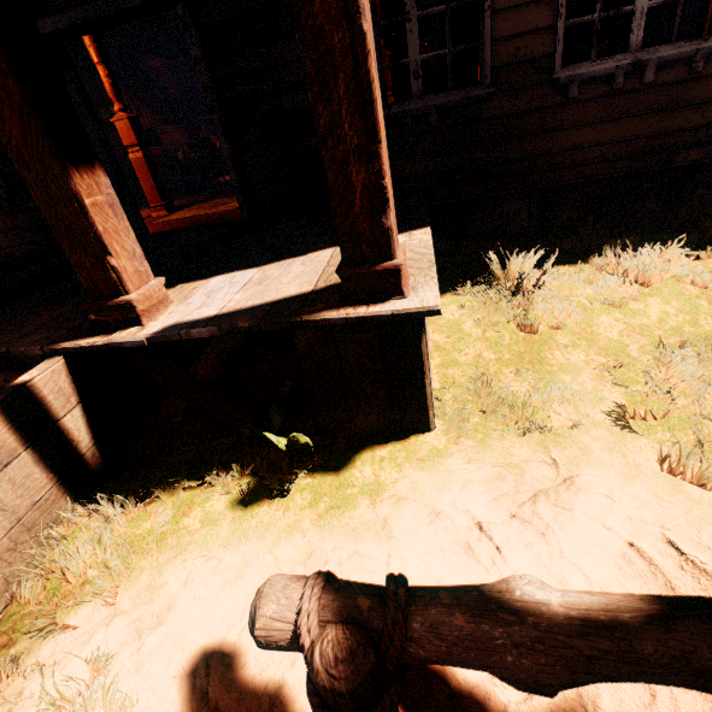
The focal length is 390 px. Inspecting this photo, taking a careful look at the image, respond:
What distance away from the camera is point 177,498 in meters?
2.47

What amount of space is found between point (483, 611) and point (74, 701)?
5.87ft

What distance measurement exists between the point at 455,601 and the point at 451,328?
241 cm

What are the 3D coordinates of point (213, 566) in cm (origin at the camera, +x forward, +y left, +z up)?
(204, 75, -110)

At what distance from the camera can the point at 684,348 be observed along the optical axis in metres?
2.55

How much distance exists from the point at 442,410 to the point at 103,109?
13330 mm

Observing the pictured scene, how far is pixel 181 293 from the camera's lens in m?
2.89

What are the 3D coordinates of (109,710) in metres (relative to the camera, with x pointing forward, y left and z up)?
(1.52, 0.96, -1.38)

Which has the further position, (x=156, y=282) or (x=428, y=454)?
(x=156, y=282)

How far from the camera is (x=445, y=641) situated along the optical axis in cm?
85

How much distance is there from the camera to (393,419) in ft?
8.43

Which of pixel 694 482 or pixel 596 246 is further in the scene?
pixel 596 246

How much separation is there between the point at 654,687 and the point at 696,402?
1.64 meters

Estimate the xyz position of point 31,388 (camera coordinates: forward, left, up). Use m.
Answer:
(2.27, 1.90, -0.19)

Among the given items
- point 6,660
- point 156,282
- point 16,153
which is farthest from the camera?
point 156,282

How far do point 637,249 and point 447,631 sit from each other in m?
4.54

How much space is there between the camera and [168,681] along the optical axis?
1.65 m

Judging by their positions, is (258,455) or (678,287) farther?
(678,287)

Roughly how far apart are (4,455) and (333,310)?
1.95 meters

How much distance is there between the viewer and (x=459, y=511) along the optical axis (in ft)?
6.79

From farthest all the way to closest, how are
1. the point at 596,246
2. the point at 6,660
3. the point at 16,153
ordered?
the point at 596,246 → the point at 16,153 → the point at 6,660

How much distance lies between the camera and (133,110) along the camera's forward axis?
1191 centimetres

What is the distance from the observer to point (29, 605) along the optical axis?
2050mm
